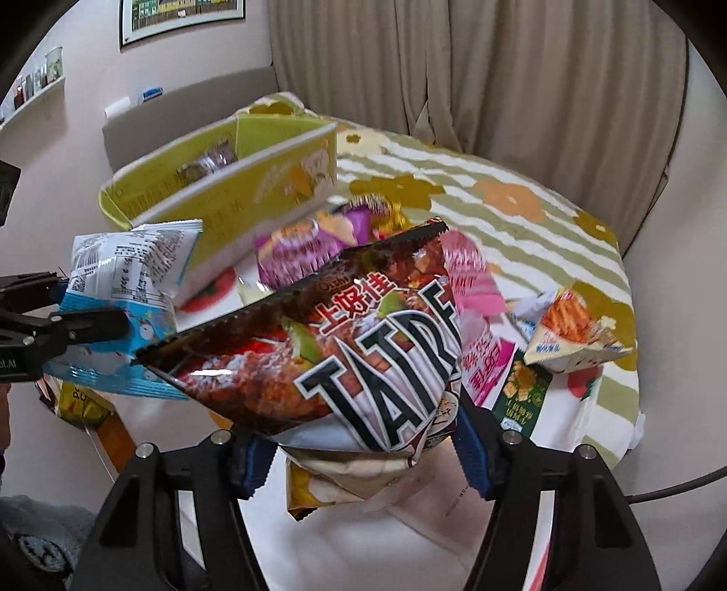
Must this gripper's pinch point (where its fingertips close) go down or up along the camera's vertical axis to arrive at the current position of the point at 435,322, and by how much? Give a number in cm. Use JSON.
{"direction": "up", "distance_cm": 3.2}

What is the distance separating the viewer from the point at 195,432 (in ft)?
0.63

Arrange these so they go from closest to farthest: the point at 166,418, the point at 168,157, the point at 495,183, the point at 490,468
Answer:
the point at 490,468 < the point at 166,418 < the point at 168,157 < the point at 495,183

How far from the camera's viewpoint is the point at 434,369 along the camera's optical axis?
82 mm

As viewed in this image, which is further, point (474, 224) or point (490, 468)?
point (474, 224)

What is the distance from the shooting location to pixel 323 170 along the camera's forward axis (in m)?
0.36

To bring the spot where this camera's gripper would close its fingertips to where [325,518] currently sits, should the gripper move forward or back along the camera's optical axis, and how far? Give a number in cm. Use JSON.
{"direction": "forward", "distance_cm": 2.8}

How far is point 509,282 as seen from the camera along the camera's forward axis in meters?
0.58

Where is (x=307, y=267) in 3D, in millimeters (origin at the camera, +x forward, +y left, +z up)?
(239, 49, 36)

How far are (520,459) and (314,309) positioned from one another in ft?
0.25

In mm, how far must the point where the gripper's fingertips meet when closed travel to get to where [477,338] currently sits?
136

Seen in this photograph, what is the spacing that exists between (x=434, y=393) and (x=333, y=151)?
0.38 metres

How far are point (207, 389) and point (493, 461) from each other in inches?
3.30

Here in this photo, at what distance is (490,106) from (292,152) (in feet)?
4.03

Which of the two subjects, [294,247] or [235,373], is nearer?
[235,373]

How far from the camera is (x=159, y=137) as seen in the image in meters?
0.86

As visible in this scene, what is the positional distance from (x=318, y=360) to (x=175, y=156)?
505mm

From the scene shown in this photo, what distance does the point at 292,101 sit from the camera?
117.2cm

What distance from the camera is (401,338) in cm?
8.2

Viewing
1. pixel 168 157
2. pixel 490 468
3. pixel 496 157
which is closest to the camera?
pixel 490 468

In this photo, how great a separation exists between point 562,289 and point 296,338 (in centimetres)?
27.1

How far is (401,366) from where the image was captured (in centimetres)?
7.8

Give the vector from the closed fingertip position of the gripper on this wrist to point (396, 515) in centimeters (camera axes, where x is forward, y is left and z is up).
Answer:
(2.6, -2.3, -11.1)

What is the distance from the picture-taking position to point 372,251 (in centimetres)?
9.3

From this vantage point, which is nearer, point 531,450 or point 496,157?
point 531,450

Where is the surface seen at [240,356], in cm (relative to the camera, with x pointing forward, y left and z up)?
(7.0, 3.4, -1.3)

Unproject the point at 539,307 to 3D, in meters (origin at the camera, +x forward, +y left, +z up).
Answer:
(0.249, -0.185, 0.001)
